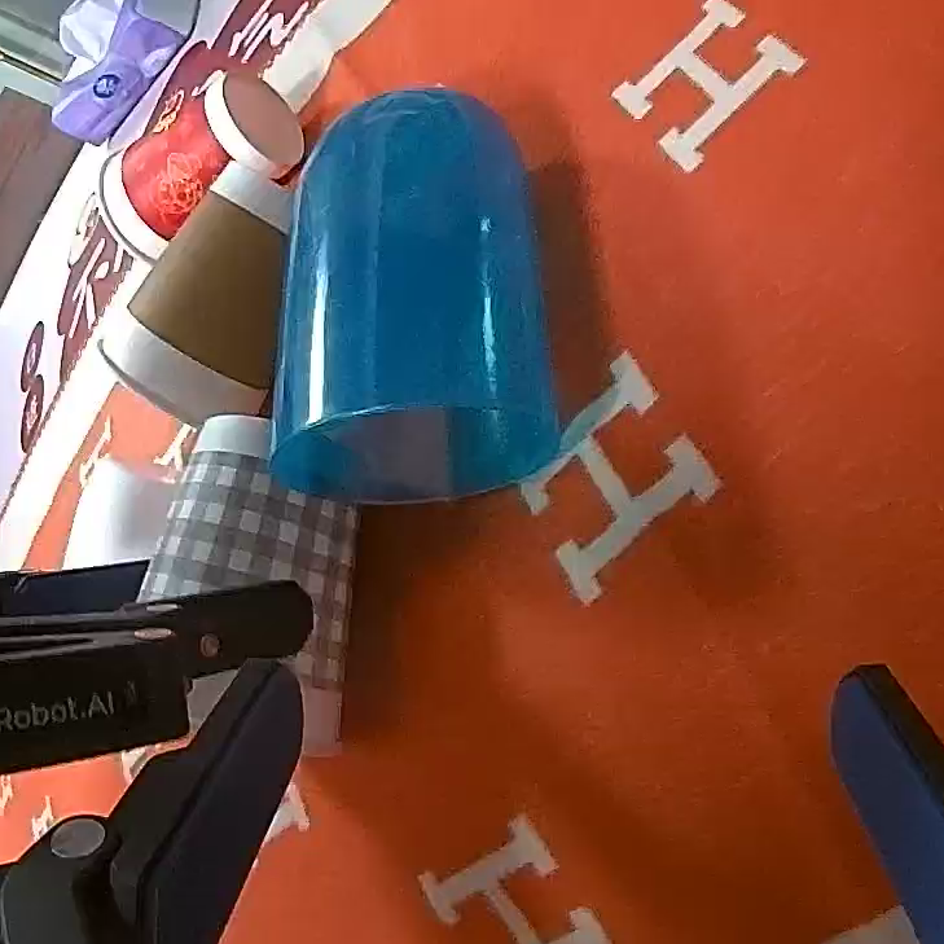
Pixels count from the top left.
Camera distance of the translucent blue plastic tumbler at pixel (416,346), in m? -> about 0.183 metres
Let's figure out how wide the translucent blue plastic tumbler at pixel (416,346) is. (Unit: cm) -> about 6.8 centimetres
